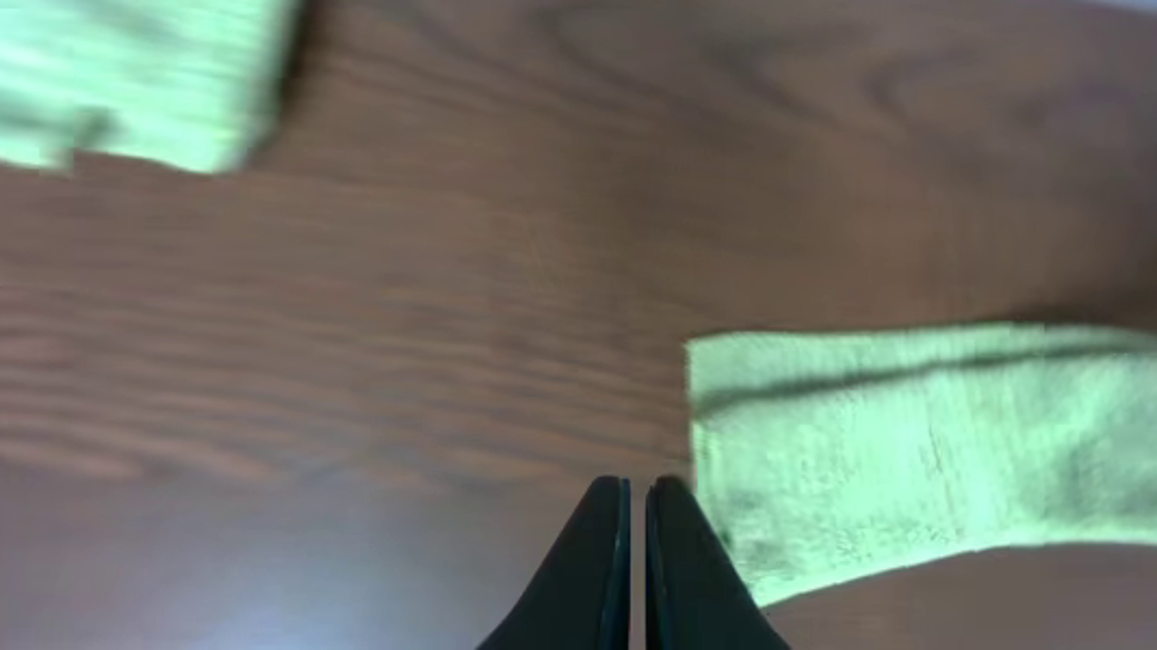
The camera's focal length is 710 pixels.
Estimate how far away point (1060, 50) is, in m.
0.478
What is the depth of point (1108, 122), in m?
0.473
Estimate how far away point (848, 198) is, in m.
0.412
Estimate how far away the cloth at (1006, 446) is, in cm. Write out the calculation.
Actual size ≈ 12.3 cm
Edge pixels: (1003, 325), (1010, 543)
Apparent size = sqrt((1010 - 1003)^2 + (543 - 325)^2) = 218 px
Distance from the camera = focal length * actual size / apparent size = 710 * 12.3 / 218 = 40.1 cm
